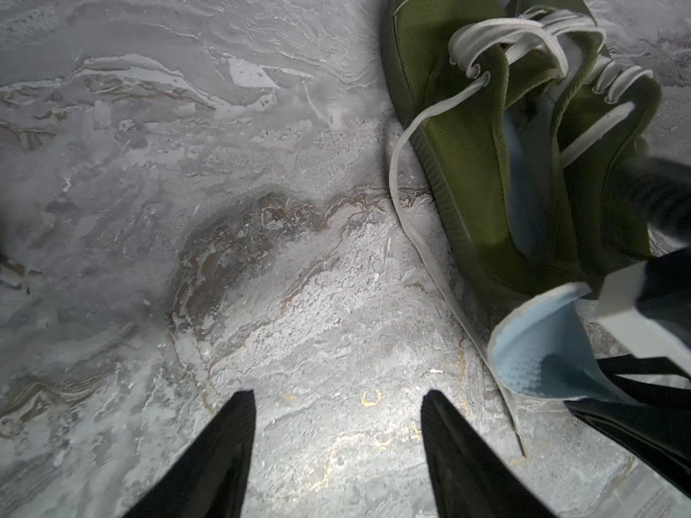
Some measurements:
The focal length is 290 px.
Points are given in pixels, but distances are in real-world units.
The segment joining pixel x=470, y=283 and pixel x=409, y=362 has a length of 3.0 inches.
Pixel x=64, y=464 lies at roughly 6.3 inches from the camera.
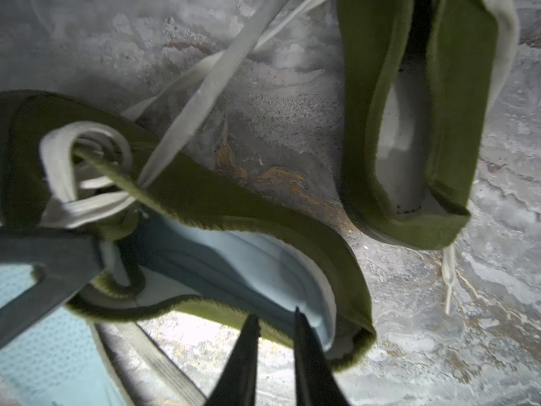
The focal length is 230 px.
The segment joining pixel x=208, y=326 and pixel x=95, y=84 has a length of 7.6 inches.
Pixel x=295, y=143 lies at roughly 6.8 inches from the camera.
